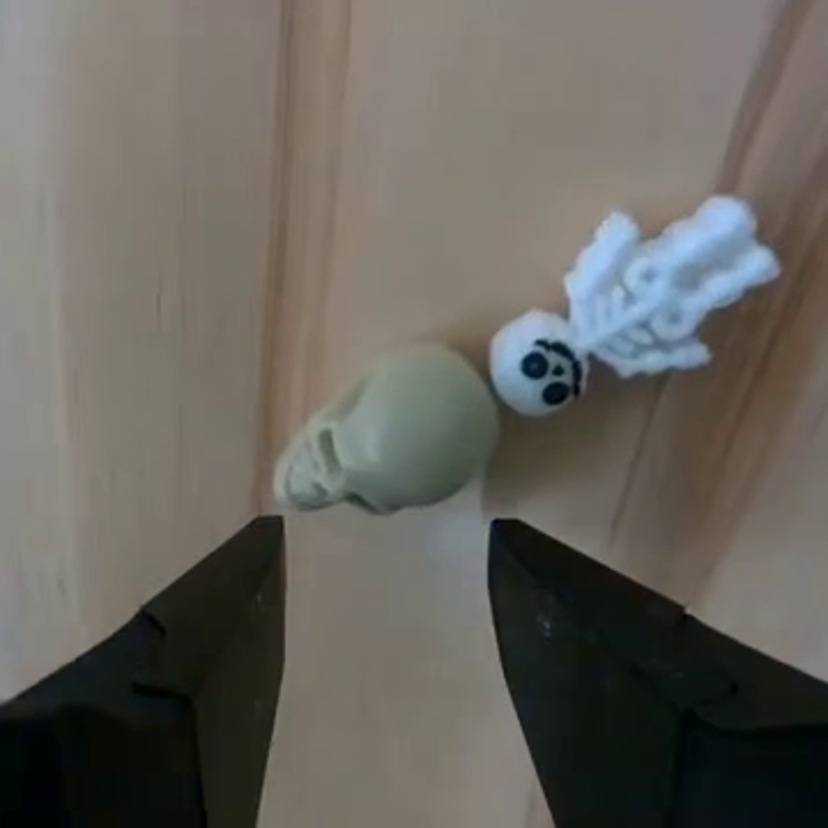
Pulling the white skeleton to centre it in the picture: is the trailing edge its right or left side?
Right
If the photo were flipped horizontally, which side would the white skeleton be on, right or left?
Left
